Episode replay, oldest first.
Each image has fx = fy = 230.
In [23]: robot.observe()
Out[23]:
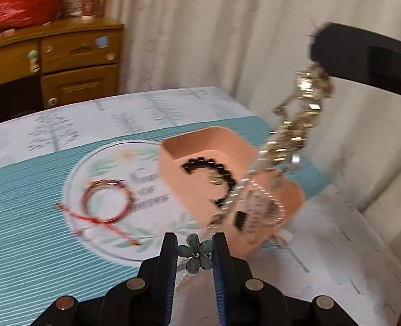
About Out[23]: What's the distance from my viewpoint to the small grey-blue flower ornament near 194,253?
4.9 inches.
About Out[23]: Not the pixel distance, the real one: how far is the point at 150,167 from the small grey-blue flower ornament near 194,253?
8.3 inches.
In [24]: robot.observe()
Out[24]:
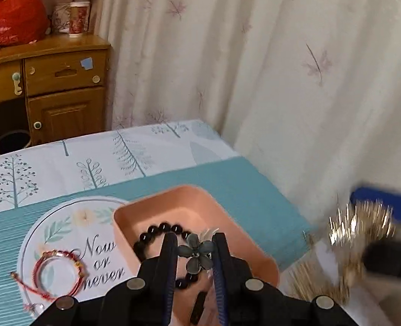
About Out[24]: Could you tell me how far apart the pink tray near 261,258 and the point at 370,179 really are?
9.0 inches.
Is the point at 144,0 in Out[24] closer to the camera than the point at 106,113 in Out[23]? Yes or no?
No.
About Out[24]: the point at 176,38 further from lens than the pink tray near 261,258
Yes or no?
Yes.
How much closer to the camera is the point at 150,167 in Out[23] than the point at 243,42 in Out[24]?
6.2 inches.
